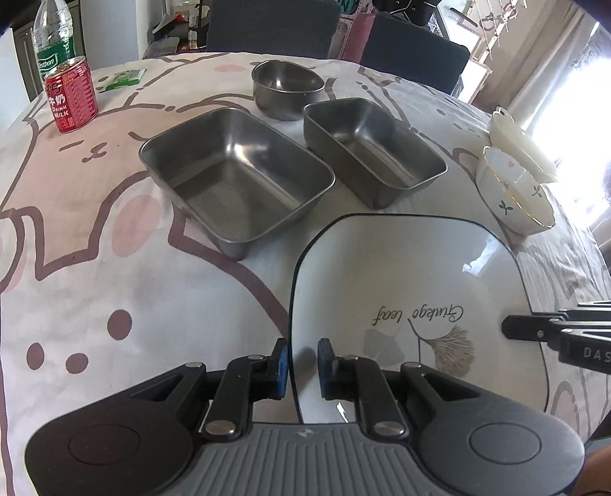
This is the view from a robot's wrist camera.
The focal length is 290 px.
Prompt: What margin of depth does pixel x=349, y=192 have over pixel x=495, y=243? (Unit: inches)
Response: 3.0

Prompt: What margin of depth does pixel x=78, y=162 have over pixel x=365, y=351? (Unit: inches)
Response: 1.8

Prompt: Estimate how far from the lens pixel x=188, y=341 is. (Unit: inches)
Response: 6.9

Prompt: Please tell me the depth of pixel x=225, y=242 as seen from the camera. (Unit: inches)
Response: 6.7

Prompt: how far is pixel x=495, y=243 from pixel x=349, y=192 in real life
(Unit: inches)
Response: 5.6

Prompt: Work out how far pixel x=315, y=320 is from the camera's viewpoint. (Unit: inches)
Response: 6.2

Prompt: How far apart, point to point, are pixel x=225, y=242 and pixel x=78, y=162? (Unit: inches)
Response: 9.2

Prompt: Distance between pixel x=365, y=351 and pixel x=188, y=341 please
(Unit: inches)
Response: 4.5

